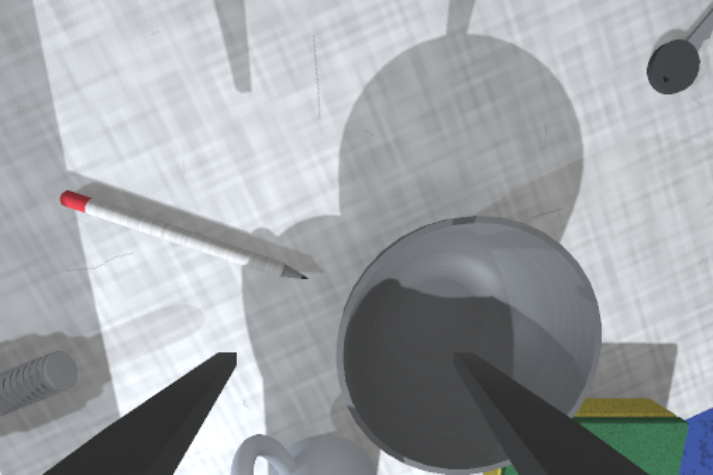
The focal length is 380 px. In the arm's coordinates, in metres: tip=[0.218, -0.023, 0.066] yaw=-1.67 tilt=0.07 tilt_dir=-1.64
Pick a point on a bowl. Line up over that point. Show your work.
Bowl: at (462, 309)
Where the gripper would land: (342, 339)
Offset right in the picture ≈ 0.072 m
Offset up in the picture ≈ -0.003 m
Picture right, in the arm's axes = (cos(yaw), sin(yaw)) = (cos(-1.67), sin(-1.67)) = (-0.099, -0.995)
Picture up, in the arm's axes = (-sin(yaw), cos(yaw)) = (0.995, -0.099)
Move = offset right × picture right + offset up × picture up = 0.072 × (-0.099, -0.995) + (-0.003) × (0.995, -0.099) = (-0.010, -0.071) m
Target = tip + move = (0.218, -0.023) + (-0.010, -0.071) = (0.208, -0.094) m
Distance to move = √((-0.010)² + (-0.071)²) = 0.072 m
Lined up to begin with (within 0.02 m)? 0.072 ≥ 0.02, so no
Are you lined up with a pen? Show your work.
Pen: at (176, 234)
Where the gripper would land: (342, 339)
Offset right in the picture ≈ -0.082 m
Offset up in the picture ≈ 0.041 m
Picture right, in the arm's axes = (cos(yaw), sin(yaw)) = (cos(-1.67), sin(-1.67)) = (-0.099, -0.995)
Picture up, in the arm's axes = (-sin(yaw), cos(yaw)) = (0.995, -0.099)
Move = offset right × picture right + offset up × picture up = -0.082 × (-0.099, -0.995) + 0.041 × (0.995, -0.099) = (0.049, 0.078) m
Target = tip + move = (0.218, -0.023) + (0.049, 0.078) = (0.267, 0.055) m
Distance to move = √(0.049² + 0.078²) = 0.092 m
Lined up (within 0.02 m)? 0.092 ≥ 0.02, so no
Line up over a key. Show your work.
Key: at (684, 54)
Where the gripper would land: (342, 339)
Offset right in the picture ≈ 0.186 m
Offset up in the picture ≈ 0.137 m
Picture right, in the arm's axes = (cos(yaw), sin(yaw)) = (cos(-1.67), sin(-1.67)) = (-0.099, -0.995)
Picture up, in the arm's axes = (-sin(yaw), cos(yaw)) = (0.995, -0.099)
Move = offset right × picture right + offset up × picture up = 0.186 × (-0.099, -0.995) + 0.137 × (0.995, -0.099) = (0.118, -0.199) m
Target = tip + move = (0.218, -0.023) + (0.118, -0.199) = (0.336, -0.222) m
Distance to move = √(0.118² + (-0.199)²) = 0.231 m
Lined up to begin with (within 0.02 m)? 0.231 ≥ 0.02, so no
